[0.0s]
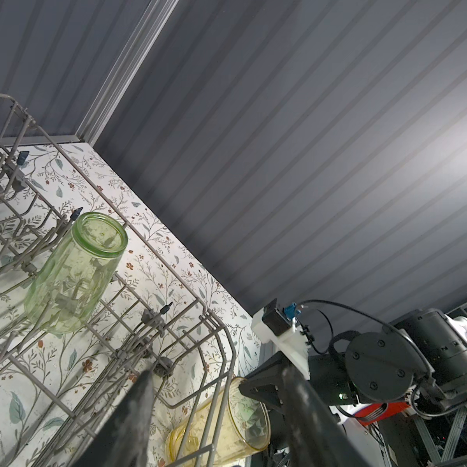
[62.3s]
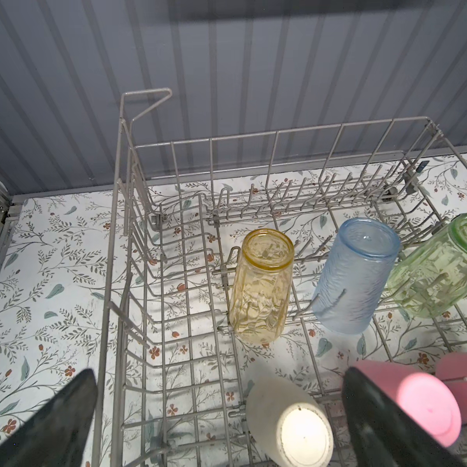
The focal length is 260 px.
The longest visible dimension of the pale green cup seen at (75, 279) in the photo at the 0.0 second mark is 0.156 m.
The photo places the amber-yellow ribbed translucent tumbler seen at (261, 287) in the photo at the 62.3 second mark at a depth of 0.301 m.
